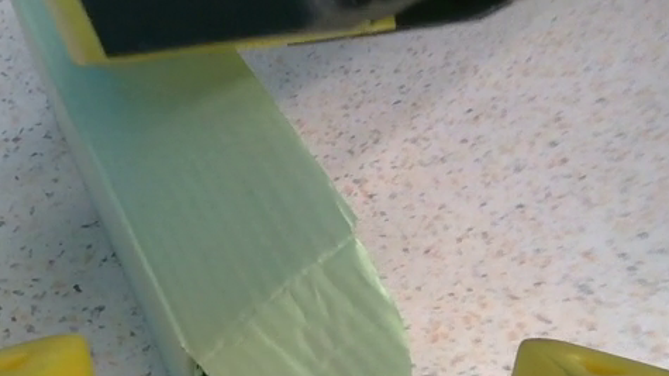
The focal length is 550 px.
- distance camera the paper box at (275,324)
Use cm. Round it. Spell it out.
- eight centimetres
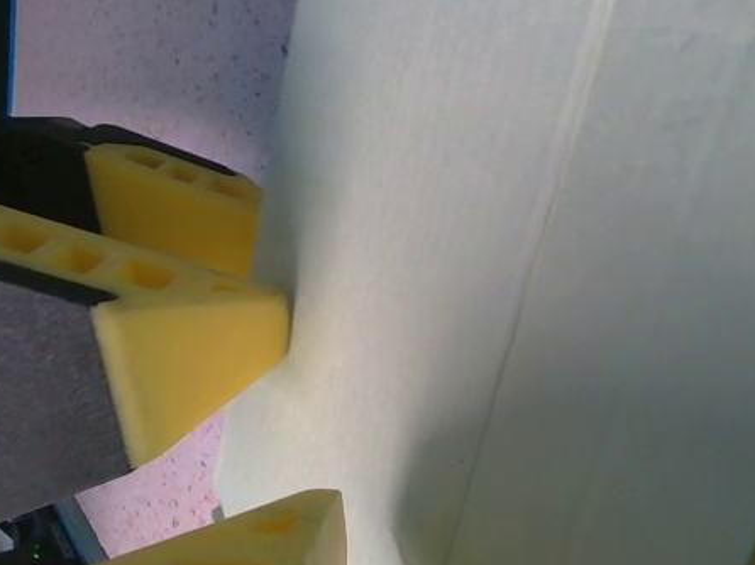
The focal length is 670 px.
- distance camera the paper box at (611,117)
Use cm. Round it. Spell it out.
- seven centimetres
